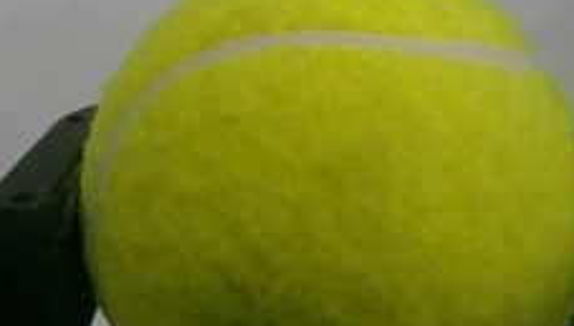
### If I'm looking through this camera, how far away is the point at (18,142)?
Its depth is about 22.8 centimetres.

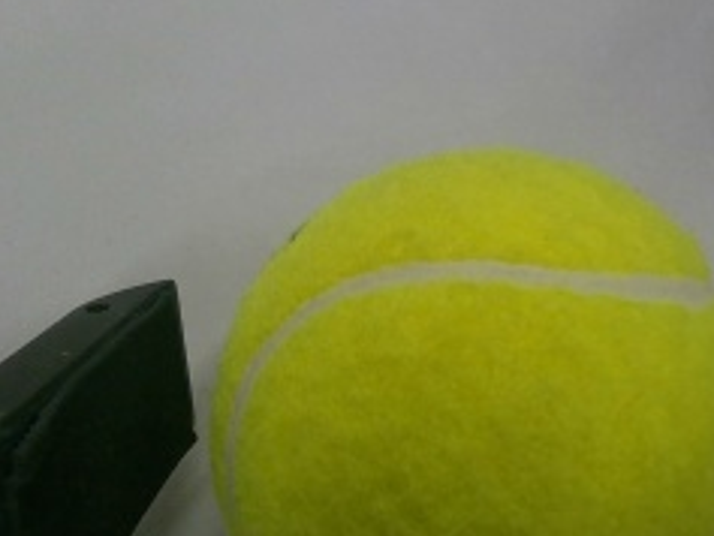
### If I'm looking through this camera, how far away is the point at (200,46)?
Its depth is about 14.7 centimetres.

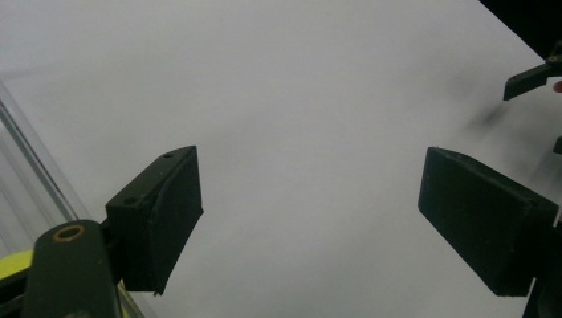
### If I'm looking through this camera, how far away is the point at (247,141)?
Its depth is about 23.0 centimetres.

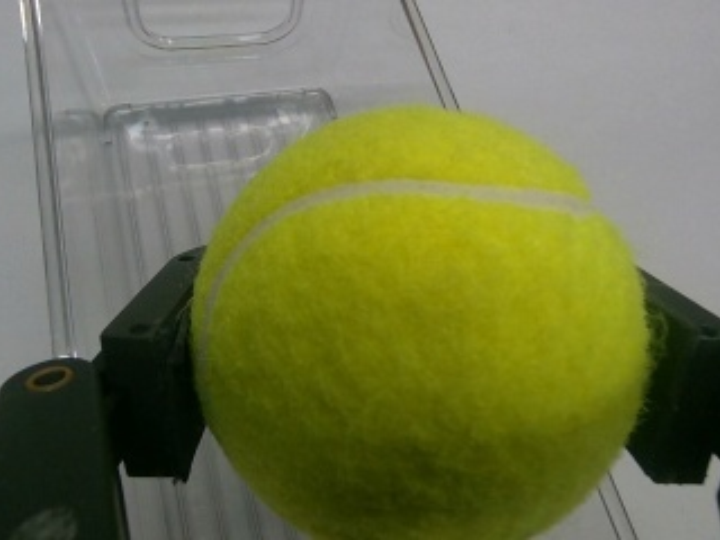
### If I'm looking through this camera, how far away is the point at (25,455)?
Its depth is about 5.2 centimetres.

